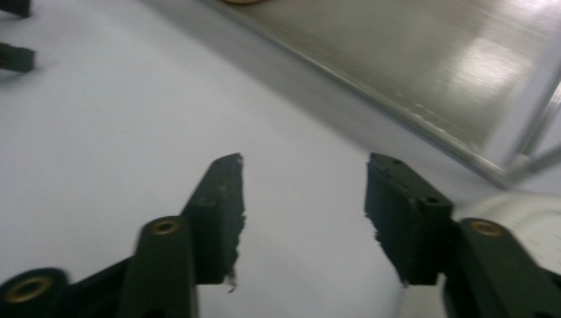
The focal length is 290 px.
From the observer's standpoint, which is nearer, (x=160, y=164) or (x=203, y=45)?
(x=160, y=164)

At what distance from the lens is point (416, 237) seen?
0.232ft

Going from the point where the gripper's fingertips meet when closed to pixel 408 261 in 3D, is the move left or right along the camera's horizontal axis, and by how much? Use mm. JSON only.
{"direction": "right", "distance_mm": 24}

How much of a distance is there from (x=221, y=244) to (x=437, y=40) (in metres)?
0.30

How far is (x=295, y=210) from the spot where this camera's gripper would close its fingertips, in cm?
10.4

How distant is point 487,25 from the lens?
283 mm

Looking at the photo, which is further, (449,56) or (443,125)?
(449,56)

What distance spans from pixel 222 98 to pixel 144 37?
4.54 inches

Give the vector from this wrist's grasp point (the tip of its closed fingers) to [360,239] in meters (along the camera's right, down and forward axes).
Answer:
(0.048, 0.050, 0.089)

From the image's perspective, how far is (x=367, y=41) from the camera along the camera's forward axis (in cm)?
27.8

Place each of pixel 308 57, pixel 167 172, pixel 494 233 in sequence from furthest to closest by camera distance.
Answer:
1. pixel 308 57
2. pixel 167 172
3. pixel 494 233

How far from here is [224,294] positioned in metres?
0.19

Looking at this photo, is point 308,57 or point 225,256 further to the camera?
point 308,57

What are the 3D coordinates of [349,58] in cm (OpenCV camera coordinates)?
(6.6, -9.3, 26.9)

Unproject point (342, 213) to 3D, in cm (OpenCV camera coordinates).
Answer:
(4.5, 4.0, 20.9)

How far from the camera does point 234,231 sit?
83 mm

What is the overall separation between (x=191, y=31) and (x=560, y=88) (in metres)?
0.34

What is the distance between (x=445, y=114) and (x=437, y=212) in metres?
0.21

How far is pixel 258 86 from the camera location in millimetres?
259

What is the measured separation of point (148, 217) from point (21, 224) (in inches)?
3.73

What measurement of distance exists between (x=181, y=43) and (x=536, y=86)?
1.079ft

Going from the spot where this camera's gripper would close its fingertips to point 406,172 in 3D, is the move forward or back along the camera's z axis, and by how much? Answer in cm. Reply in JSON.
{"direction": "back", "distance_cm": 2.8}

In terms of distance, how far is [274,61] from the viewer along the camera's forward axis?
27.1cm

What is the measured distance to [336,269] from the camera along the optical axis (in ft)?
0.63

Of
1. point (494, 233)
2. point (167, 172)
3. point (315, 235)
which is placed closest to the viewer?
point (494, 233)

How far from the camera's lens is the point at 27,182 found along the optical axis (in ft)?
0.74

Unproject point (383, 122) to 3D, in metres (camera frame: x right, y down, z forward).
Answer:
(0.086, -0.030, 0.241)
